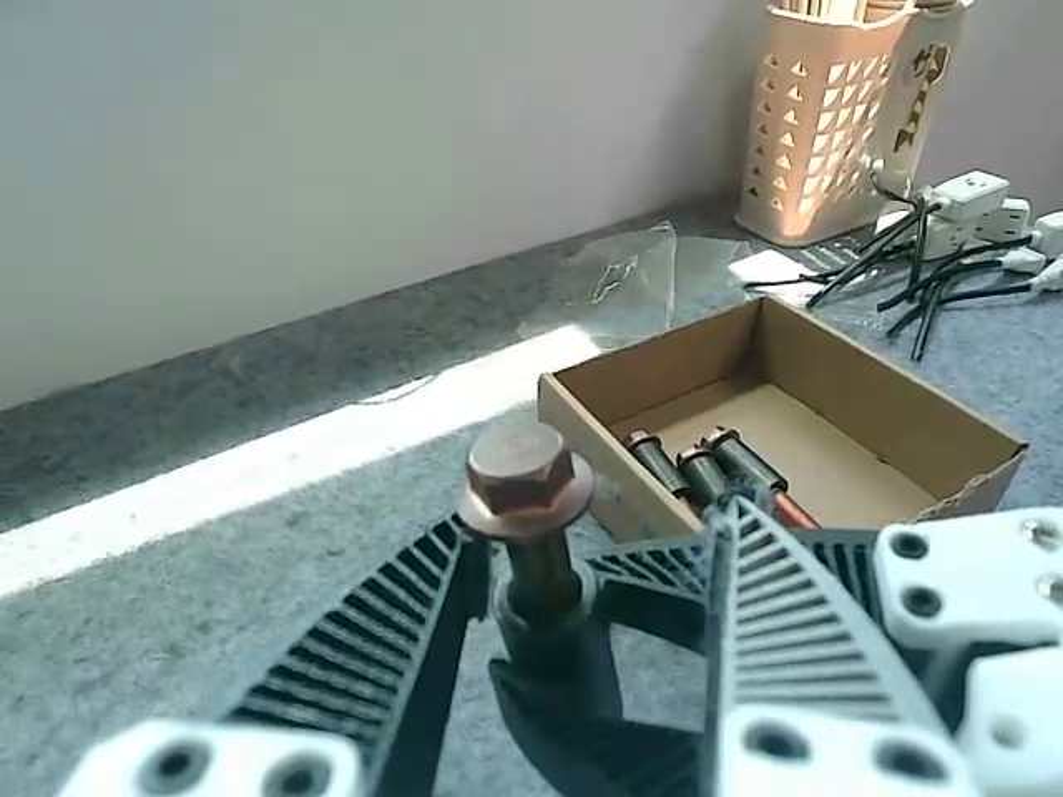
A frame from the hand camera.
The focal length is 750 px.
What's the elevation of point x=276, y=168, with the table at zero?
about 10.1 cm

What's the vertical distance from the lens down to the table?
about 26.4 cm

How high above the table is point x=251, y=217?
about 7.5 cm

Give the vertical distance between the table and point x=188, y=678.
about 0.0 cm

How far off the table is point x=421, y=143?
about 9.8 cm

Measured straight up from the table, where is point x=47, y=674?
about 0.0 cm

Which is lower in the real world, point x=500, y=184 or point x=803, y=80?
point x=500, y=184

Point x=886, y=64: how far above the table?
about 12.7 cm

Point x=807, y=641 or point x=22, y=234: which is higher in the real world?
point x=807, y=641

